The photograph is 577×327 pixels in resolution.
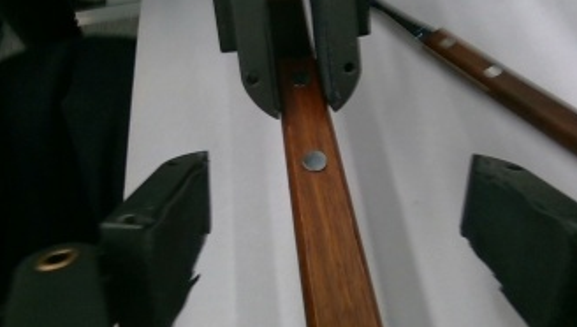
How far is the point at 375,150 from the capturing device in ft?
0.576

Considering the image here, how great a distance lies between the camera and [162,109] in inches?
7.76

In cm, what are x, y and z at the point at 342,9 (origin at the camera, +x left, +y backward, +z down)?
(-1.3, -9.3, -3.8)

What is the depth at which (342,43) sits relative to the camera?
0.314 feet

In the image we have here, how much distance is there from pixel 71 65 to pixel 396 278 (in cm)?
25.8

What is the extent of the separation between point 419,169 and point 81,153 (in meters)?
0.210

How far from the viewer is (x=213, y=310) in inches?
6.00

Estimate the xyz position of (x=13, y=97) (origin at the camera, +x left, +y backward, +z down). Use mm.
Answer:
(181, -252, -43)

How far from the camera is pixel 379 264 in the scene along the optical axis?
15.3 centimetres

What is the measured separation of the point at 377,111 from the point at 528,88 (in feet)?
0.225

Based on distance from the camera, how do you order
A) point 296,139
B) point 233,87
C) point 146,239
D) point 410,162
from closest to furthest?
point 146,239, point 296,139, point 410,162, point 233,87

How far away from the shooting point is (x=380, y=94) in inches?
7.43

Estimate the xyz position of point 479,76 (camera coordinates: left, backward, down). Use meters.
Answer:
(-0.091, -0.177, -0.041)

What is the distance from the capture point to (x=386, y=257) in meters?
0.155

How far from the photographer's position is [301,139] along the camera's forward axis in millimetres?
98

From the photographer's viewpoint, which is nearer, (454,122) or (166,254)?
(166,254)

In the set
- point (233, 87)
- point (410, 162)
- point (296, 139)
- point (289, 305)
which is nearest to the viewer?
point (296, 139)

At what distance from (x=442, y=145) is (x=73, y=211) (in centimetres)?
21.9

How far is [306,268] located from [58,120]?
235mm

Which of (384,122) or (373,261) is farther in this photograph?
(384,122)

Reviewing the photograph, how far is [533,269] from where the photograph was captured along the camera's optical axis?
7.0 cm

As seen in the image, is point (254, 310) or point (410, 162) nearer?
point (254, 310)

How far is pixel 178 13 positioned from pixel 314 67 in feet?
0.500
